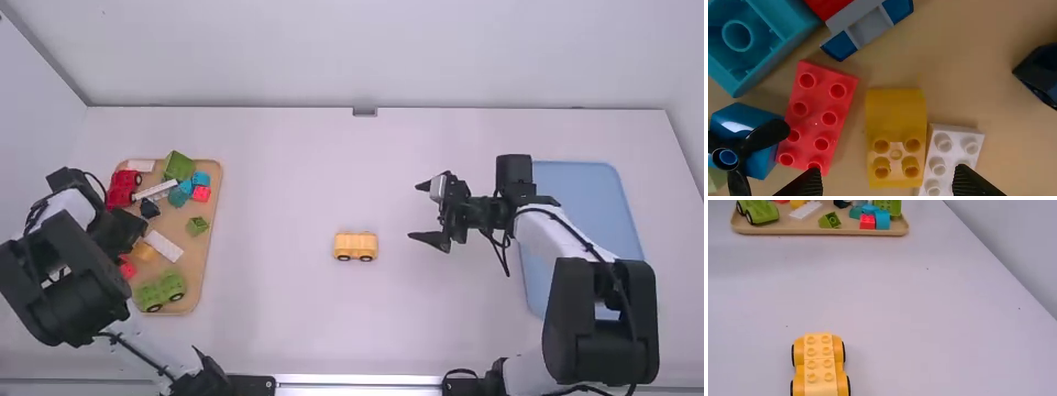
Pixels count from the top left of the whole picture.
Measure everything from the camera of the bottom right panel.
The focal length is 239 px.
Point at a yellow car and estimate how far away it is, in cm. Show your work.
Pixel: (820, 373)
Endpoints: (794, 373), (846, 373)
Size in the image = 846 − 794 = 52 px
Real size ≈ 5.5 cm
Distance from the camera = focal length × real size ÷ size in the image = 239 × 5.5 ÷ 52 = 25.3 cm
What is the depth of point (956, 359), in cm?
31.8
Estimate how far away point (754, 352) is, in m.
0.291
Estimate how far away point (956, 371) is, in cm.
30.6
